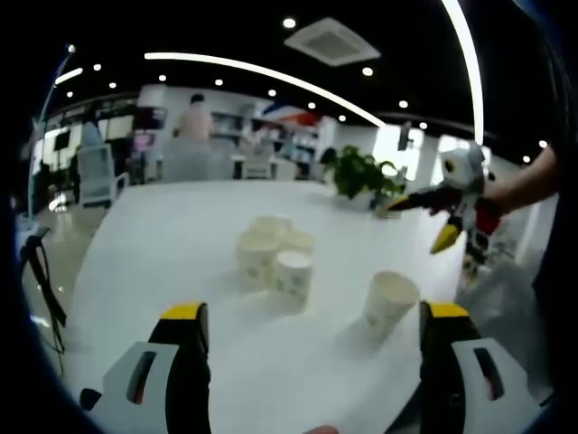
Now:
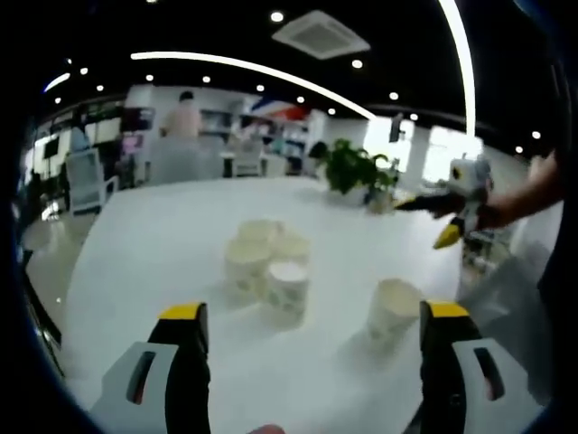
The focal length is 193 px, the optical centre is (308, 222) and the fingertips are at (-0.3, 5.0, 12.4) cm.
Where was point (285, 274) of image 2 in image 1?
[292, 262]
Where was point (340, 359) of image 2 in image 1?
[338, 345]
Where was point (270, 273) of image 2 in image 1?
[278, 261]
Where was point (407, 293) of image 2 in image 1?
[405, 286]
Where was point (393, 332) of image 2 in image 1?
[389, 319]
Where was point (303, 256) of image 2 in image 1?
[309, 248]
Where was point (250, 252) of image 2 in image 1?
[260, 243]
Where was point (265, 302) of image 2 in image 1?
[272, 289]
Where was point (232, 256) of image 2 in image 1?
[244, 245]
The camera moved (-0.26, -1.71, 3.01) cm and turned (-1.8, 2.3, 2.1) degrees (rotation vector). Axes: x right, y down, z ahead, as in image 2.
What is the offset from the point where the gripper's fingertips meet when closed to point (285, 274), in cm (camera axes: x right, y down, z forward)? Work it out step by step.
Same point in image 1: (292, 262)
Lens distortion: too large to triangulate
Depth by eye ≈ 23.1 cm
Right of the camera ≈ -2.8 cm
Down from the camera ≈ 6.5 cm
Offset = (right, down, depth) - fingertips = (-2.8, 6.5, 23.1) - (-0.3, 5.0, 12.4) = (-2.5, 1.5, 10.7) cm
Between the fingers? no
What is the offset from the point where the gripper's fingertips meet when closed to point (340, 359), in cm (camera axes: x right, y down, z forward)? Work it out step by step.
Same point in image 1: (338, 345)
Lens distortion: too large to triangulate
Depth by eye ≈ 20.1 cm
Right of the camera ≈ 4.2 cm
Down from the camera ≈ 17.7 cm
Offset = (right, down, depth) - fingertips = (4.2, 17.7, 20.1) - (-0.3, 5.0, 12.4) = (4.5, 12.7, 7.7) cm
Between the fingers? no
